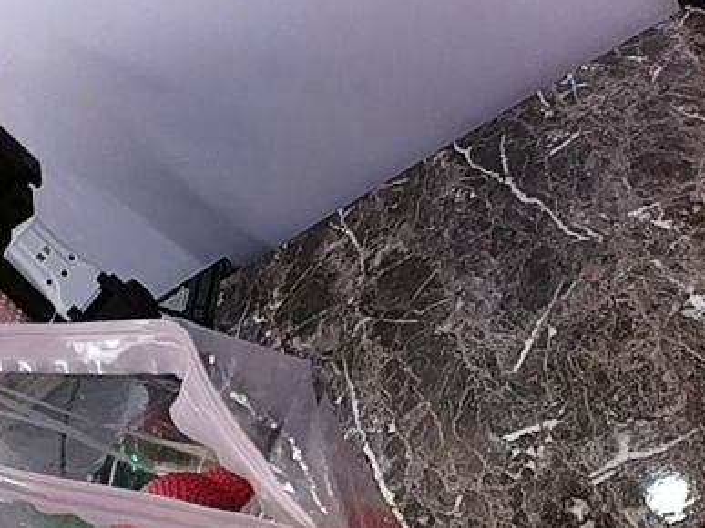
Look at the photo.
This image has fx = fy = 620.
Q: The spot at pixel column 662, row 75 vs the spot at pixel column 250, row 102: is the first one farther from the camera?
A: nope
Q: Which object has the greater depth, the spot at pixel column 352, row 361 or the spot at pixel column 587, row 35? Reply in plain English.
A: It's the spot at pixel column 587, row 35.
Q: Can you estimate how far the spot at pixel column 687, row 46 is from the spot at pixel column 352, row 361? In millimeters, please. Reply in plain English.
A: It comes to 485 mm.
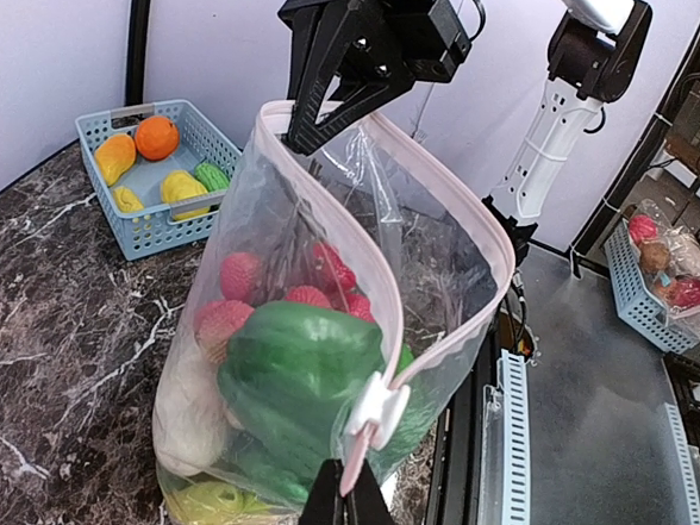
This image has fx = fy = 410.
Q: The spot at pixel column 551, row 467 vs the spot at pixel column 550, row 401: is the first one farther from the camera?
A: nope
Q: Which object has the greater depth, the spot at pixel column 504, row 37 or the spot at pixel column 538, row 208? Reply in plain English.
A: It's the spot at pixel column 504, row 37.
Q: Can you estimate how far the spot at pixel column 147, row 452 is from the spot at pixel column 673, row 88? In millimeters, please. Reply in plain English.
A: It comes to 928 mm.
